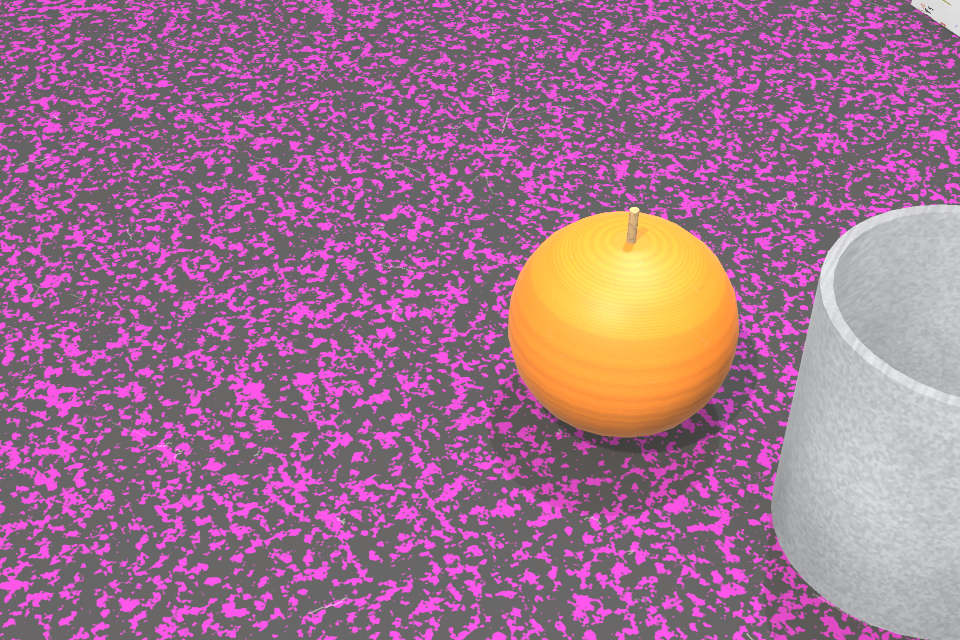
The estimated depth of the surface at (853, 419) from the camera is 0.32 metres.
The camera sees the surface at (644, 241) at a depth of 0.37 metres.
The depth at the surface at (553, 397) is 0.38 metres.
The surface at (931, 286) and the surface at (880, 625) sit about 0.09 metres from each other.
The Euclidean distance from the surface at (853, 419) to the surface at (762, 476) measures 0.07 metres.
Measured from the camera, the surface at (400, 381) sits behind the surface at (880, 625) by 0.06 metres.
From the viewpoint of this photo, the surface at (931, 286) is 0.37 metres away.
The distance from the camera to the surface at (762, 476) comes out to 0.39 metres.
